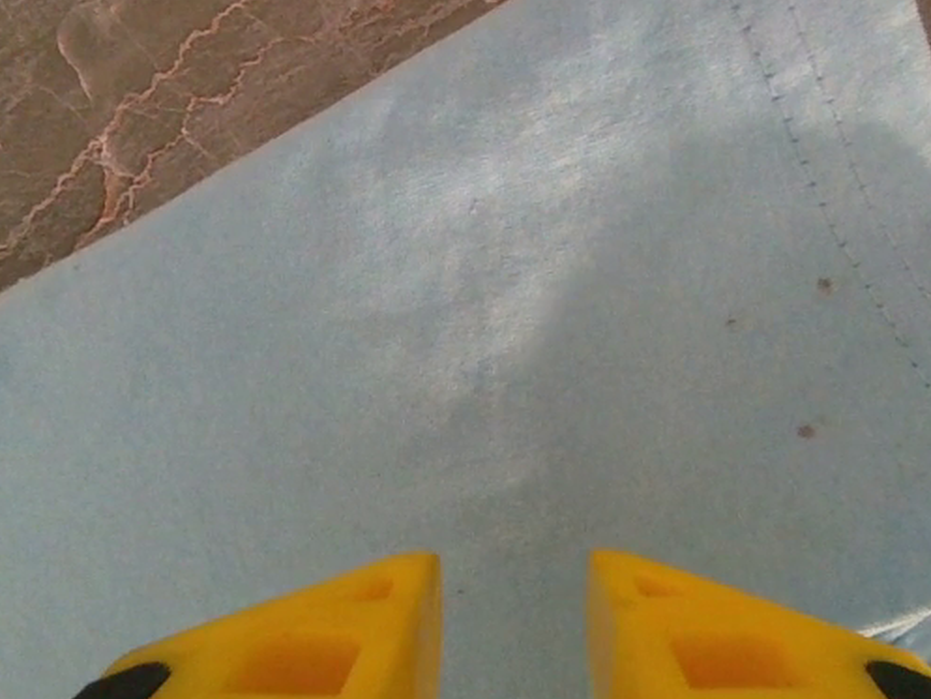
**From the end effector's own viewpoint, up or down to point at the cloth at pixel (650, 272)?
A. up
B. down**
A.

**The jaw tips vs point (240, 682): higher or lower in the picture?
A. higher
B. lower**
A.

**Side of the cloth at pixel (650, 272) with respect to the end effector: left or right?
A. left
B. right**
B.

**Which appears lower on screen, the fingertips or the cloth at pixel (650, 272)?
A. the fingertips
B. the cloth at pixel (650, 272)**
A.

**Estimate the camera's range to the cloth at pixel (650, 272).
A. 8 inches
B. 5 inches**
B.

